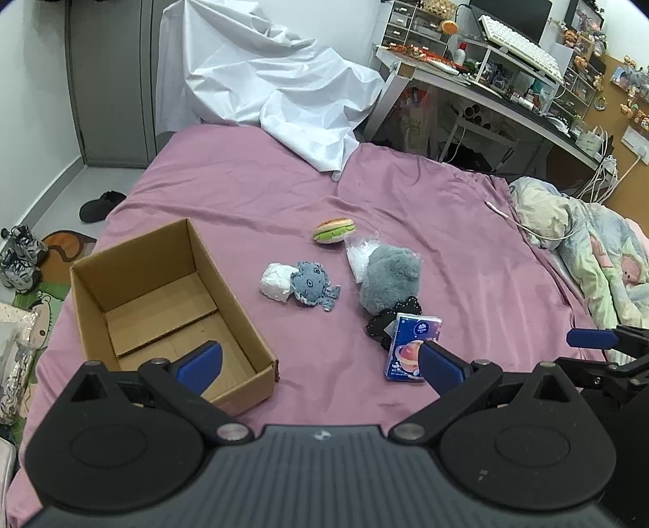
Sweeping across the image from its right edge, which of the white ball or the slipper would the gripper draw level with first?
the white ball
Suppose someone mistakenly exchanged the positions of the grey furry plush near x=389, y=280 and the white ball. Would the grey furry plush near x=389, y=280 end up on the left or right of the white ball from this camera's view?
left
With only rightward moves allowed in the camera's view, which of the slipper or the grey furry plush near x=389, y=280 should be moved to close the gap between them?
the slipper
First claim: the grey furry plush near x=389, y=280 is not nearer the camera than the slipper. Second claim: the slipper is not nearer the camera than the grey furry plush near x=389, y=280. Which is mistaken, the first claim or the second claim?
the first claim
